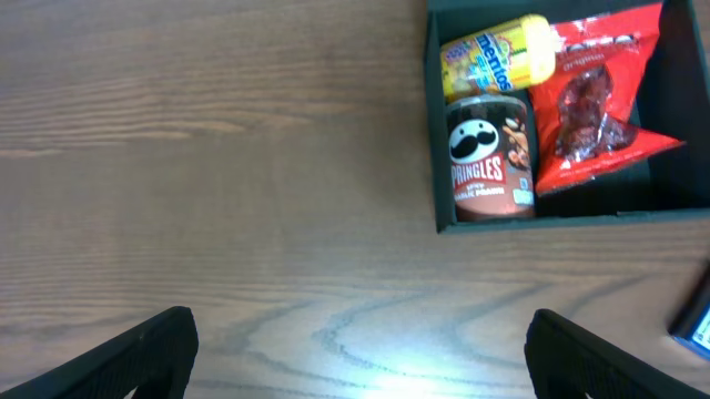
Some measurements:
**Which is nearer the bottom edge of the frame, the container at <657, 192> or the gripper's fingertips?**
the gripper's fingertips

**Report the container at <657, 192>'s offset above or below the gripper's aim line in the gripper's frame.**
down 6.3 cm

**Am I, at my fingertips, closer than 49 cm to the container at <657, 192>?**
yes

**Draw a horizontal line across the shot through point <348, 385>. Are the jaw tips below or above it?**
above

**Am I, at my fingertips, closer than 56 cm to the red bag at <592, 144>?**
yes

